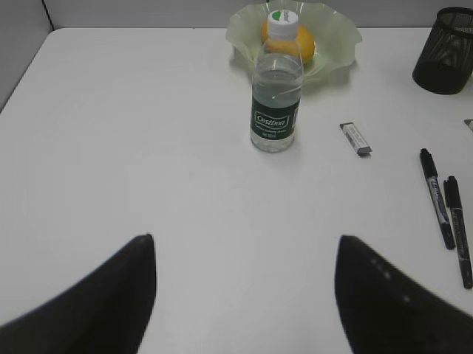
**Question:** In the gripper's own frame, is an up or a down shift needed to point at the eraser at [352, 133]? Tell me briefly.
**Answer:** Move down.

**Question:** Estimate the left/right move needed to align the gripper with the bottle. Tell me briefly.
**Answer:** Should be 1.6 inches right.

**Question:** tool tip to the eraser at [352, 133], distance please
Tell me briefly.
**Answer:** Around 16.1 inches to the eraser at [352, 133].

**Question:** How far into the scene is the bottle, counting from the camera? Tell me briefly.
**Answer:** Close to 15.6 inches.

